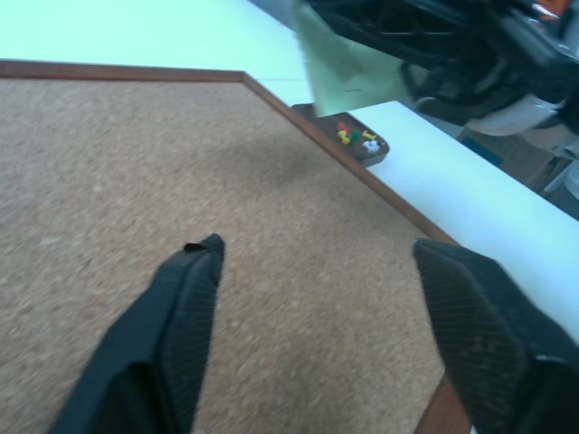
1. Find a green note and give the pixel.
<344, 63>
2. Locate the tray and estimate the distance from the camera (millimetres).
<355, 141>, 322 millimetres
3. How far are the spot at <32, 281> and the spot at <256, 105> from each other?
That's roughly 221 millimetres.
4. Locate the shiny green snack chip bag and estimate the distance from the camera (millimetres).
I don't see any shiny green snack chip bag in this image.
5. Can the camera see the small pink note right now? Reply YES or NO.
NO
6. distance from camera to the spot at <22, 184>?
141 millimetres, roughly.
